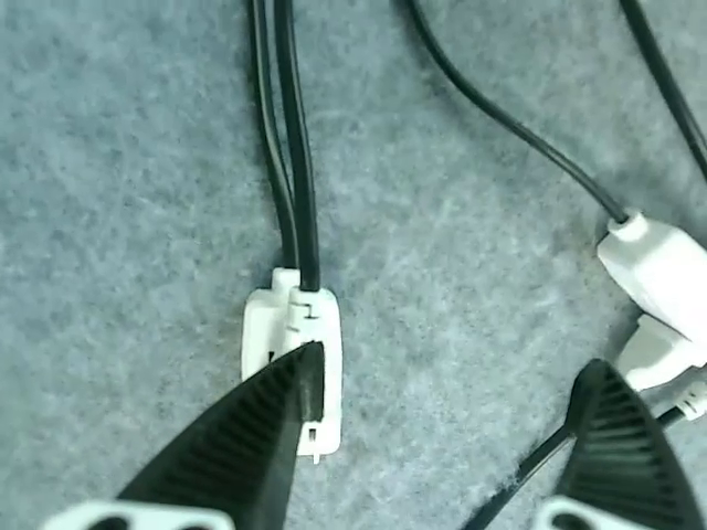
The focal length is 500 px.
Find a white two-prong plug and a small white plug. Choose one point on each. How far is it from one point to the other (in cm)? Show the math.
White two-prong plug: pixel (285, 317), depth ~ 14.4 cm
Small white plug: pixel (656, 353), depth ~ 16.2 cm
Gap across the image ~ 11.8 cm
Depth gap = 16.2 - 14.4 = 1.8 cm
Total distance = sqrt(gap across the image**2 + depth gap**2) = sqrt(11.8**2 + 1.8**2) = 11.9 cm
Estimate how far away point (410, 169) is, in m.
0.153
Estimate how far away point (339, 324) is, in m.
0.147
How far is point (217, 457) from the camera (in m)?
0.088
